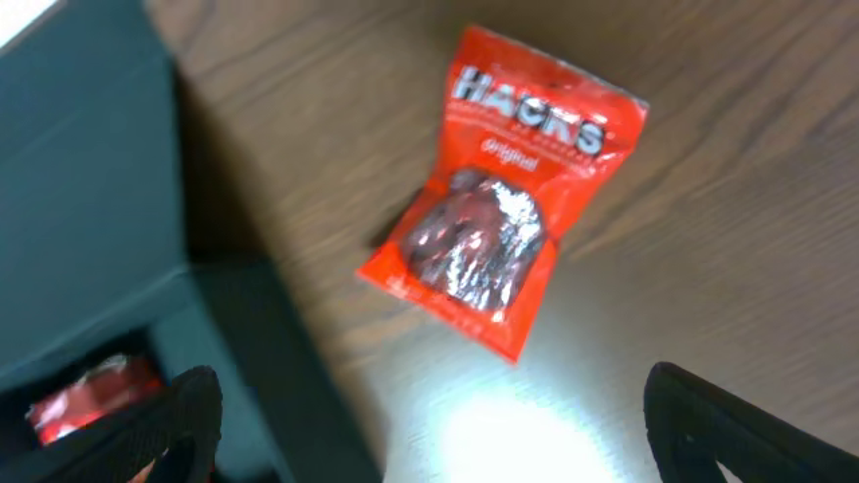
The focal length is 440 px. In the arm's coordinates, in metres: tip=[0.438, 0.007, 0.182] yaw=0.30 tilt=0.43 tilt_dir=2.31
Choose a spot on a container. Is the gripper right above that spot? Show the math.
Container: at (94, 201)
Where the gripper would land: (480, 289)
Error right in the image ≈ -0.247 m
Error up in the image ≈ 0.050 m
Image right, in the arm's axes = (cos(yaw), sin(yaw)) = (cos(0.30), sin(0.30)) = (0.955, 0.296)
Image up, in the arm's axes = (-sin(yaw), cos(yaw)) = (-0.296, 0.955)
Move = error right × image right + error up × image up = -0.247 × (0.955, 0.296) + 0.050 × (-0.296, 0.955) = (-0.251, -0.025) m
Goal = tip + move = (0.438, 0.007) + (-0.251, -0.025) = (0.187, -0.018) m
Length of the move = √((-0.251)² + (-0.025)²) = 0.252 m
Lined up (within 0.02 m)? 0.252 ≥ 0.02, so no
